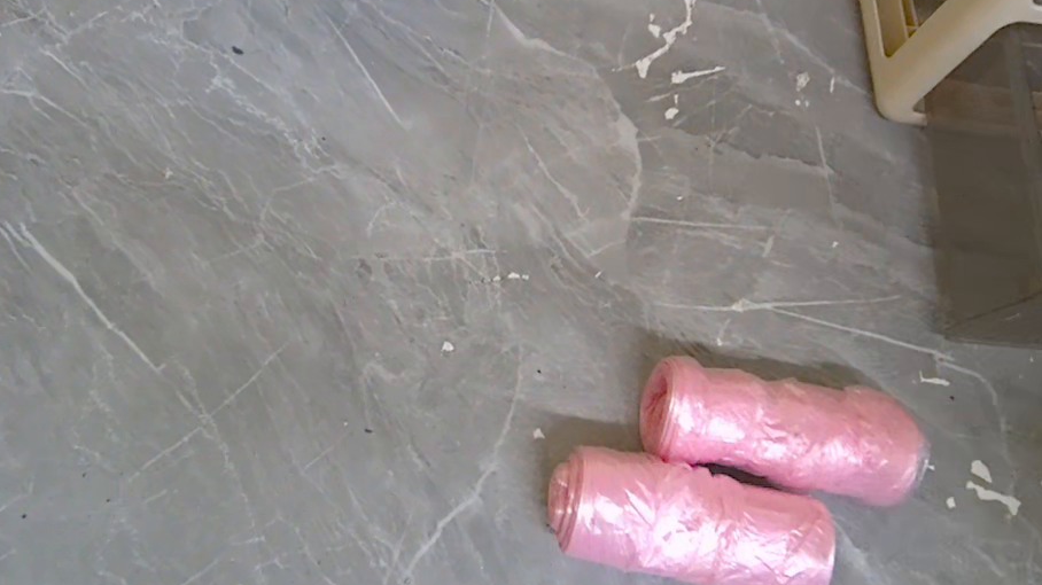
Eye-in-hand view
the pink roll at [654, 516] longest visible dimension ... 10.3 cm
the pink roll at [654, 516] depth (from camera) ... 27.4 cm
